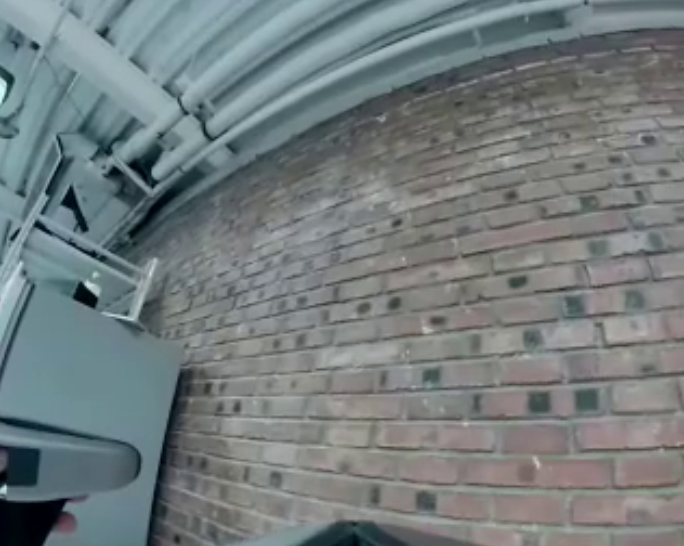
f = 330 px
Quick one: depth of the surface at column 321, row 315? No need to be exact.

836mm

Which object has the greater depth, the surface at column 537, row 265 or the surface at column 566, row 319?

the surface at column 537, row 265

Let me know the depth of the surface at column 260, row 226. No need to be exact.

1241mm

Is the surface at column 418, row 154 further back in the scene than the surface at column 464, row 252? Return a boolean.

true

